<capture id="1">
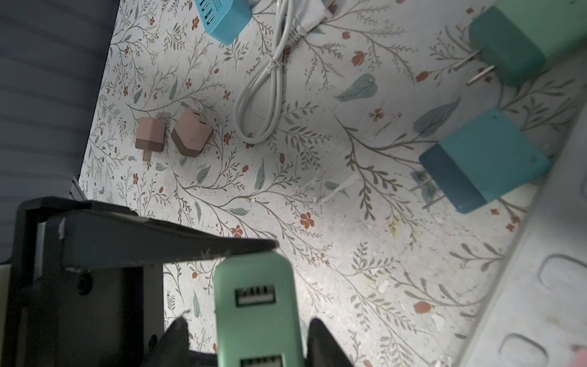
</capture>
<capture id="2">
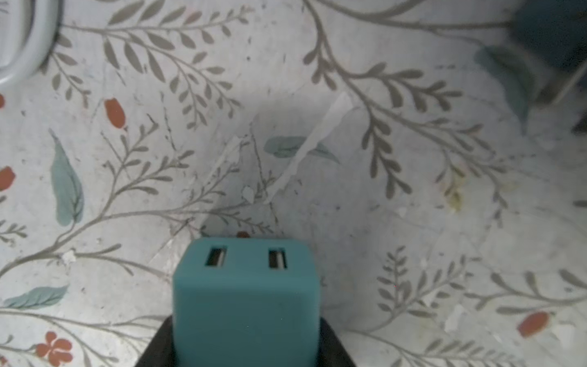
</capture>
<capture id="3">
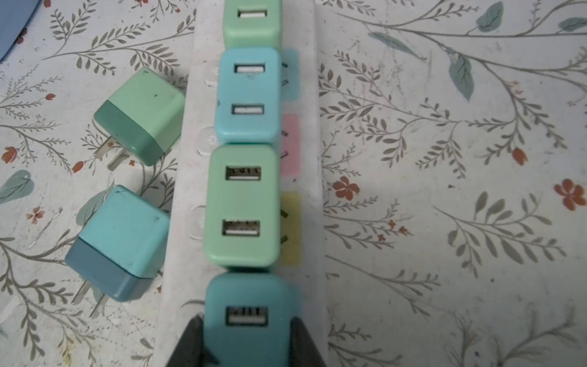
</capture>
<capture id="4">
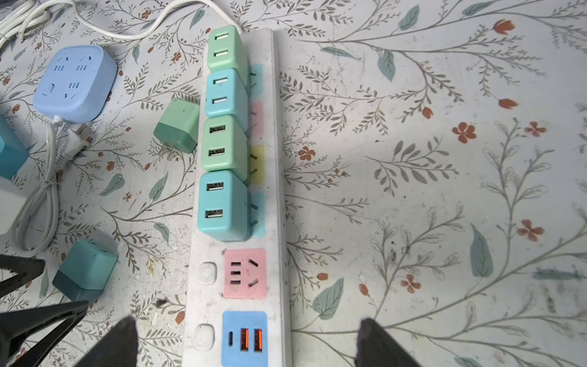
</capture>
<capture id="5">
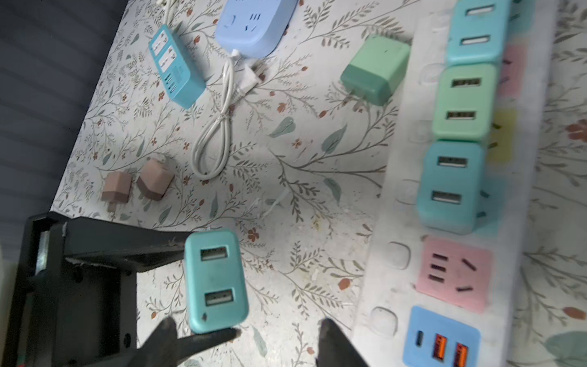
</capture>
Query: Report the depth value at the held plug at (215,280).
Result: About 11.8cm.
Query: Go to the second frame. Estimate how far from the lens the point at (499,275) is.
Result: About 10.7cm.
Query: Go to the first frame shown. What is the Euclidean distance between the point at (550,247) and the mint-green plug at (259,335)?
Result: About 15.2cm.
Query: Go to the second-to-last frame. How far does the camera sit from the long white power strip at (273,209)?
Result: About 22.1cm.
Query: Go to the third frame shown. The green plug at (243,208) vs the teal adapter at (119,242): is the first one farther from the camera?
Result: No.
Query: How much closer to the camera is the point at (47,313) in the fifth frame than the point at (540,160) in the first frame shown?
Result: 5.1cm.
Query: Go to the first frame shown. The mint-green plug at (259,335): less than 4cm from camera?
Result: No.
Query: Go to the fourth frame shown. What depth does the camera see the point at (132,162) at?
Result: About 29.0cm.
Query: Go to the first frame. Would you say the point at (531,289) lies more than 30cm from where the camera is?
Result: No.
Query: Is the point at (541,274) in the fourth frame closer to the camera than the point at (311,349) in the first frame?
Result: No.
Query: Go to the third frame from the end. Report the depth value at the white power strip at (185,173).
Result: About 14.0cm.
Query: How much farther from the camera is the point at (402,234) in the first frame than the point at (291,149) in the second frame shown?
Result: 12.8cm.
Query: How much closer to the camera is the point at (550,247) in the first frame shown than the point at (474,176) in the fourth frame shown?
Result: 8.4cm.
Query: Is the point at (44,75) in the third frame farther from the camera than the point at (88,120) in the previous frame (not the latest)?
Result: No.
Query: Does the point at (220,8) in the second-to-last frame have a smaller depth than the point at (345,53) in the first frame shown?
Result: No.
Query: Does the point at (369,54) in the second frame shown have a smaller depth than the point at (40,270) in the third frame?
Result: Yes.
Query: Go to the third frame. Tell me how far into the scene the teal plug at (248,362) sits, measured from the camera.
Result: About 7.8cm.
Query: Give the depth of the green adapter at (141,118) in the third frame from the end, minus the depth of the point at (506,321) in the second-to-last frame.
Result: -6.2cm.
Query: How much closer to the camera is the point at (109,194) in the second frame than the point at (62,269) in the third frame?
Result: 5.7cm.
